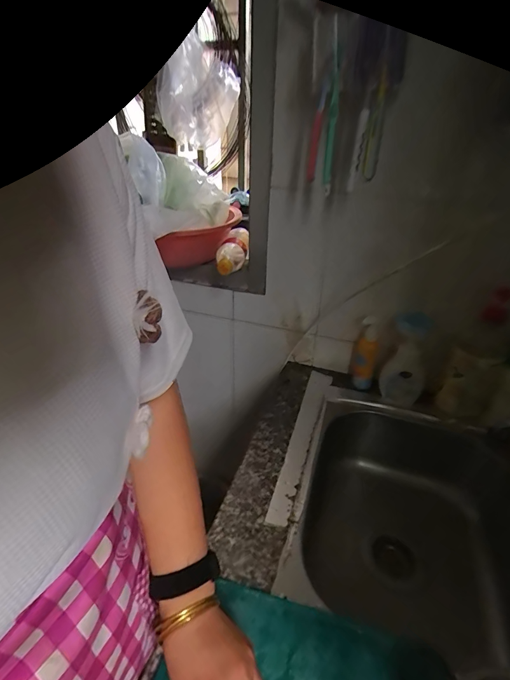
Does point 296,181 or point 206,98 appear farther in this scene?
point 206,98

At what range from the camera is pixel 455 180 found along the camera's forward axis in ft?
2.133

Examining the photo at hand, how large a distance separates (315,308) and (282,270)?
4.31 inches

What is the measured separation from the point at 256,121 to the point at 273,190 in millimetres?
127

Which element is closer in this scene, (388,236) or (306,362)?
(388,236)

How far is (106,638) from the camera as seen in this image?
0.261 meters

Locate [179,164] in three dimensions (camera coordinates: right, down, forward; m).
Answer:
(-0.166, -0.382, 0.774)

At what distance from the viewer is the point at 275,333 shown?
2.685 feet

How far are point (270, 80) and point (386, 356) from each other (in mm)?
547

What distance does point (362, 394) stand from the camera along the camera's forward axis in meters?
0.753

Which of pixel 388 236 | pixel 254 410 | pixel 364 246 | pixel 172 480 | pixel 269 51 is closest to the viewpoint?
pixel 172 480

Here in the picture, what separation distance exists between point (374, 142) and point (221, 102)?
0.460 metres

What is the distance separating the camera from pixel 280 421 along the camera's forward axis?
0.682 meters

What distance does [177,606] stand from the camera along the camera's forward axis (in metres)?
0.336

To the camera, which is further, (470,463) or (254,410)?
(254,410)

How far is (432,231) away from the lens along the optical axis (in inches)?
22.57

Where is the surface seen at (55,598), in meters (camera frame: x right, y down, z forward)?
(-0.125, 0.162, 0.222)

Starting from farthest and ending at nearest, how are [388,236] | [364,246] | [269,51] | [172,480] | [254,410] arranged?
[254,410] → [364,246] → [388,236] → [269,51] → [172,480]

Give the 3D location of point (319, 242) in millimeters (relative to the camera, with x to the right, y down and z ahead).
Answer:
(131, -198, 720)

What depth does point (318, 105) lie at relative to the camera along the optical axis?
1.760 feet

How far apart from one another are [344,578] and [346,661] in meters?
0.291

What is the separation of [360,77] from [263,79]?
215 mm

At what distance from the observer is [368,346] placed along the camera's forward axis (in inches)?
28.85
